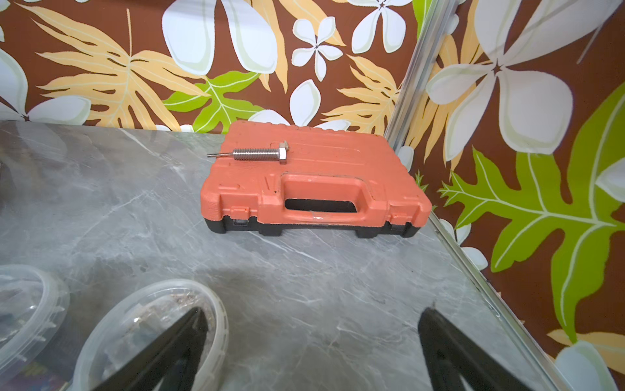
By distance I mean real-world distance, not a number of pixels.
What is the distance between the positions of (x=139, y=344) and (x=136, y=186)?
0.23 metres

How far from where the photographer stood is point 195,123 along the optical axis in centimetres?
45.4

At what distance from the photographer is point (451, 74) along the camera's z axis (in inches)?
15.34

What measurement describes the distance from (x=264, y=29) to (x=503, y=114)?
1.285 feet

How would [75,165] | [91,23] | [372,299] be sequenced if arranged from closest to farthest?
[372,299], [75,165], [91,23]

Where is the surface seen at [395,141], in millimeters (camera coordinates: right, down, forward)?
(202, -119, 526)

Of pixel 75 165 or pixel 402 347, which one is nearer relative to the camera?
pixel 402 347

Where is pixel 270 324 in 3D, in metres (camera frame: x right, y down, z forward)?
(-0.035, 0.106, 0.194)

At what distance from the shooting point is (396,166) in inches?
12.52

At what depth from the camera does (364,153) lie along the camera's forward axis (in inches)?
13.02

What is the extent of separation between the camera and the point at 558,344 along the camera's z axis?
24.2 centimetres

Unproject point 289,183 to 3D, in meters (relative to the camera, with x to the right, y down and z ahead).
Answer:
(-0.026, -0.013, 0.262)

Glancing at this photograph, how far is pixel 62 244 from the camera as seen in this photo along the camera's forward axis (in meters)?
0.22

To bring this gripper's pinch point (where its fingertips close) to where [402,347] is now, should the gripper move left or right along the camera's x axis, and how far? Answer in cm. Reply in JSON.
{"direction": "right", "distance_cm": 8.1}

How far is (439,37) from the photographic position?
1.327 ft

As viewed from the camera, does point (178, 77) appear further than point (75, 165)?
Yes

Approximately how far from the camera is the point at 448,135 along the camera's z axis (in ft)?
1.30

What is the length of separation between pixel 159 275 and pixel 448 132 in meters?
0.47

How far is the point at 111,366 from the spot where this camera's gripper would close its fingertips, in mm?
112

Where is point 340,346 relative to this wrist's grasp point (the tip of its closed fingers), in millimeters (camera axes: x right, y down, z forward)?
(25, 71, 94)

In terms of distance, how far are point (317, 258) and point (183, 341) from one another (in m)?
0.18

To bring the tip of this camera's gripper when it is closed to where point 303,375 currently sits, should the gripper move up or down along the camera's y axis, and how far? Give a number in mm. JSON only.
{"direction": "down", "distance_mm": 80}

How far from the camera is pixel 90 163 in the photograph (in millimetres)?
314

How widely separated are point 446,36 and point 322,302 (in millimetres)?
479

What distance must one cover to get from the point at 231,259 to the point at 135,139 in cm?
29.8

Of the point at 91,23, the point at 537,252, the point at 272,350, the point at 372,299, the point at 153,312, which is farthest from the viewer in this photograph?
the point at 91,23

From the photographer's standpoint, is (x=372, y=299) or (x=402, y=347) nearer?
(x=402, y=347)
